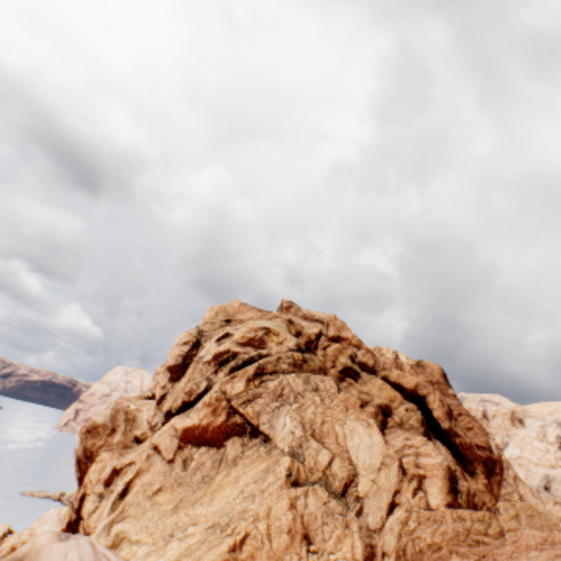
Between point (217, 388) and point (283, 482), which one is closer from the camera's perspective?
point (283, 482)

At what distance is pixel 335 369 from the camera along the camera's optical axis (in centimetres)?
4296

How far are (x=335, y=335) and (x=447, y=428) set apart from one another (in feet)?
41.0

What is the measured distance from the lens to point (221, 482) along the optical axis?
33.3 meters

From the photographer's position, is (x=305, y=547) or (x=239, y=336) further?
(x=239, y=336)

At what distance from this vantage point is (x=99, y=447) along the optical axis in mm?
51246

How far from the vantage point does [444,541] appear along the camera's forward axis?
29717 mm

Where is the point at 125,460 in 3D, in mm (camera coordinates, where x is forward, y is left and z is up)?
(35128, 10547, -12784)

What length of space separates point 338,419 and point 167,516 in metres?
13.0

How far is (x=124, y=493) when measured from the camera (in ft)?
111

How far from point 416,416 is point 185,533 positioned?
68.8ft

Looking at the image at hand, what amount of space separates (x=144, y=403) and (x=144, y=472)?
1662cm

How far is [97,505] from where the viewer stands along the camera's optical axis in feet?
119

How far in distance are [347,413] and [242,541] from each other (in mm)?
11928

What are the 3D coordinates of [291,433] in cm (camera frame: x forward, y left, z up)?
(3494, -84, -1110)

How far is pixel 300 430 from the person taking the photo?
35121 millimetres

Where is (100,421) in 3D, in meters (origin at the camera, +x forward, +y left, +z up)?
(52.27, 18.21, -14.99)

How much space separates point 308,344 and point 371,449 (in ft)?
36.4

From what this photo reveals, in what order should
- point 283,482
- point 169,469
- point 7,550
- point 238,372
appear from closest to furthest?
point 283,482
point 169,469
point 238,372
point 7,550

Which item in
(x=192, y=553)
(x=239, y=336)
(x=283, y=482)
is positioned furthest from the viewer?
(x=239, y=336)

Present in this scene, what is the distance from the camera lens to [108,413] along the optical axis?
52.1m

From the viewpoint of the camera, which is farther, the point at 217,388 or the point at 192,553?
the point at 217,388

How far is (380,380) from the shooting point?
143ft
